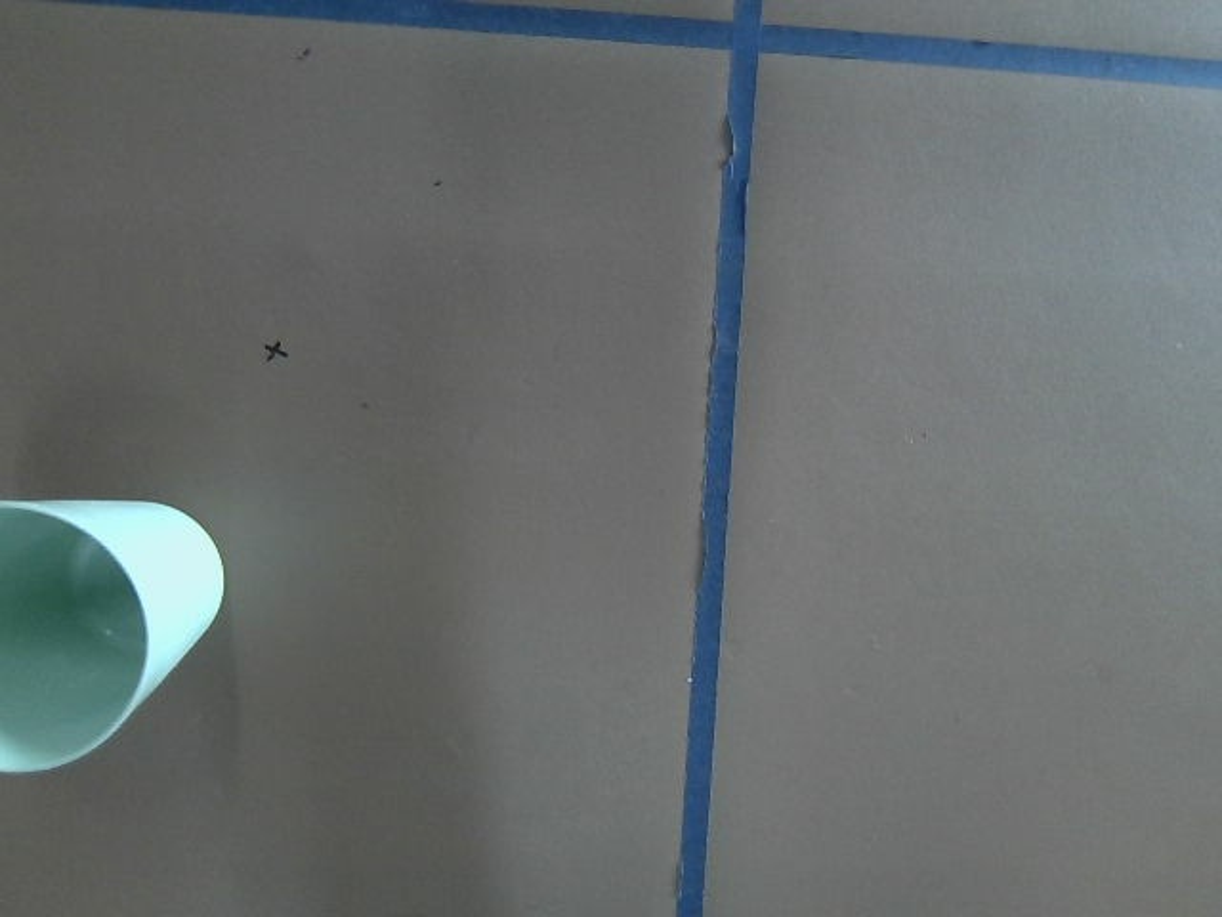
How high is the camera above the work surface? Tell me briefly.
It's 330 mm up.
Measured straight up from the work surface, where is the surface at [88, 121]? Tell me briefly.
It's 0 mm up.
